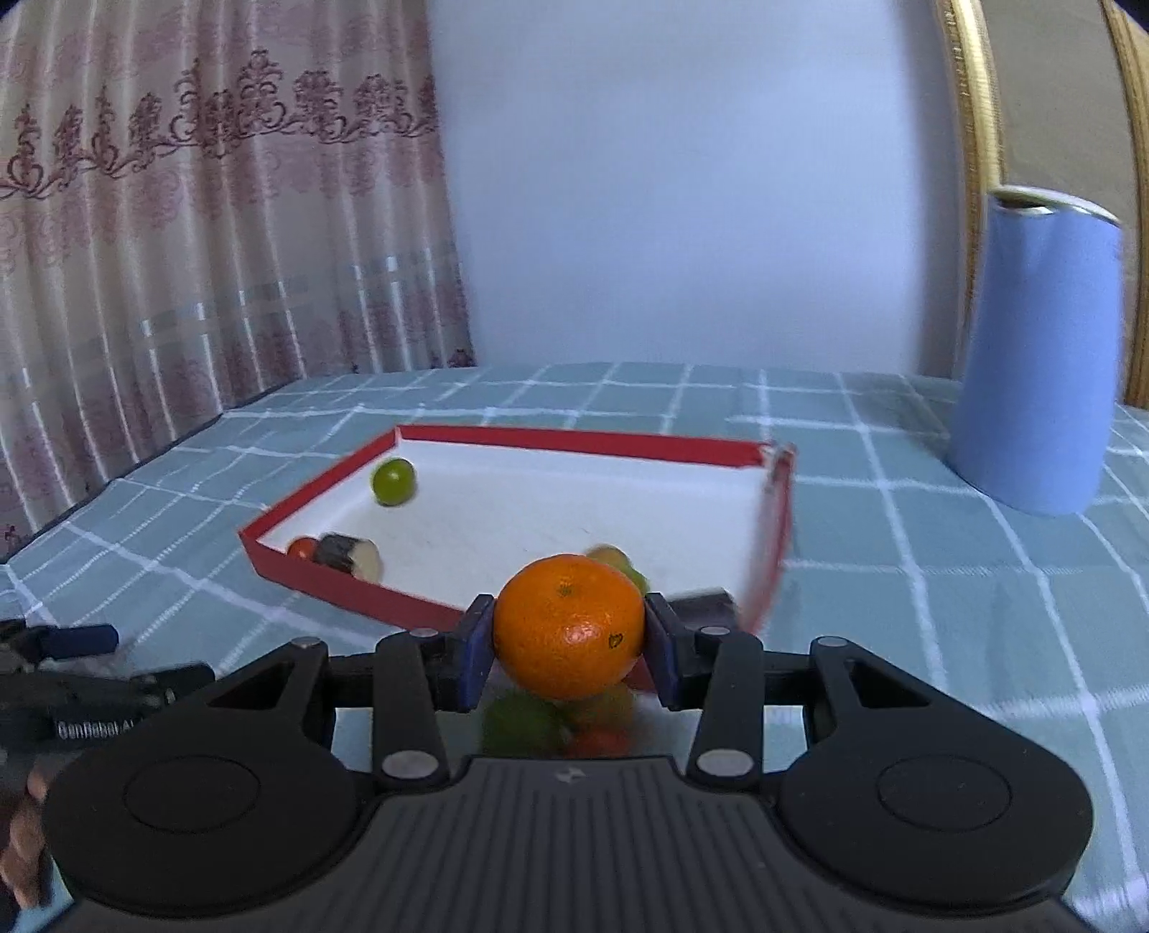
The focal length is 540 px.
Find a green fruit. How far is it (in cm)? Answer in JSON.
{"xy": [393, 483], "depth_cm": 36.9}
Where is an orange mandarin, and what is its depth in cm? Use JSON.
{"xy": [569, 626], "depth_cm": 11.0}
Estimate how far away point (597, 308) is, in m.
1.17
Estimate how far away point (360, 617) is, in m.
0.27
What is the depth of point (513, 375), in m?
0.66
